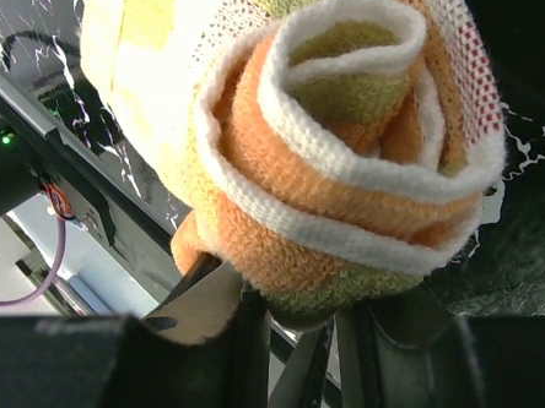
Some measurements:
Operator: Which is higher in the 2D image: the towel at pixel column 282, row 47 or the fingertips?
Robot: The towel at pixel column 282, row 47
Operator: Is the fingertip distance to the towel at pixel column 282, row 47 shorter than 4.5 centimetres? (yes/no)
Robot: No
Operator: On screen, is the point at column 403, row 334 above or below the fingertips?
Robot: Below
